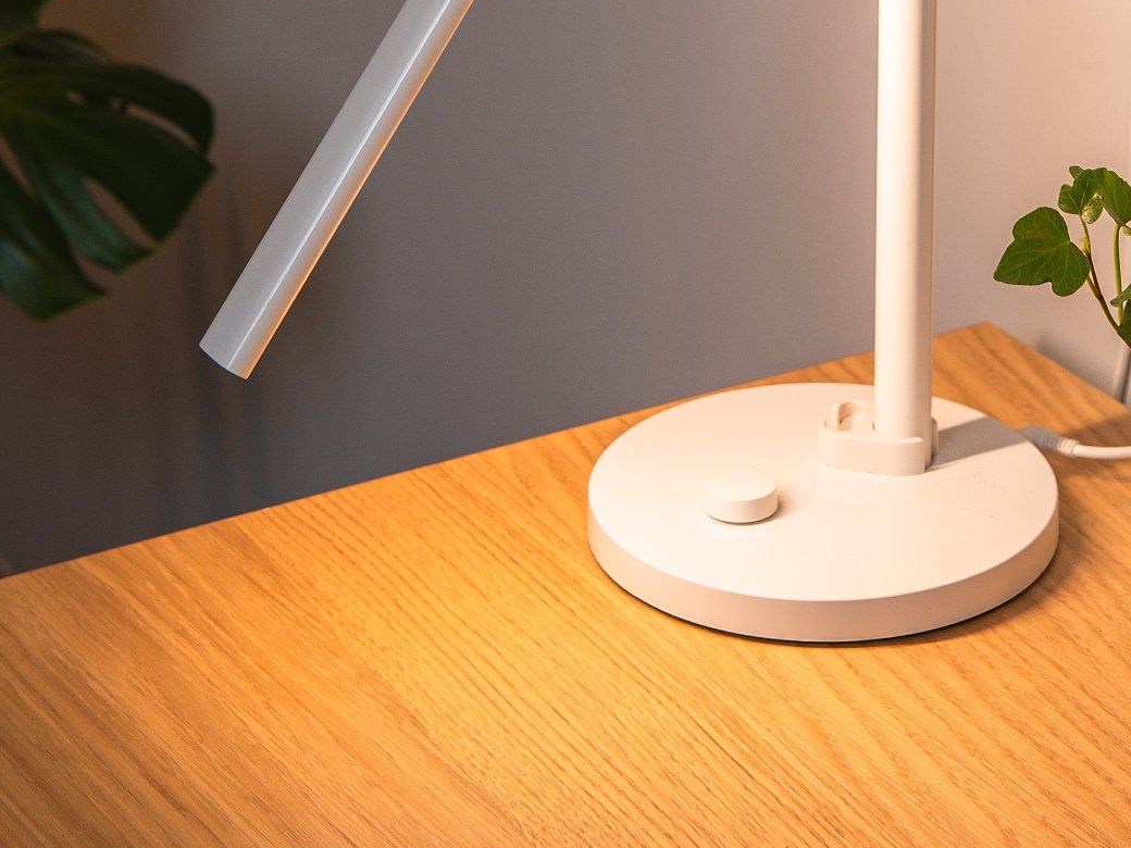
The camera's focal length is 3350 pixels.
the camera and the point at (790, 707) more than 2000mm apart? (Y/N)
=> N
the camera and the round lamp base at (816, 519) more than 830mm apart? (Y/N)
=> Y
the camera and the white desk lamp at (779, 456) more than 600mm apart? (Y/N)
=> Y
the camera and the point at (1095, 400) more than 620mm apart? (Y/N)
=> Y
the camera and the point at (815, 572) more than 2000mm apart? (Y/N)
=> N
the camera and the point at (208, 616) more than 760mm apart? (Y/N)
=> Y
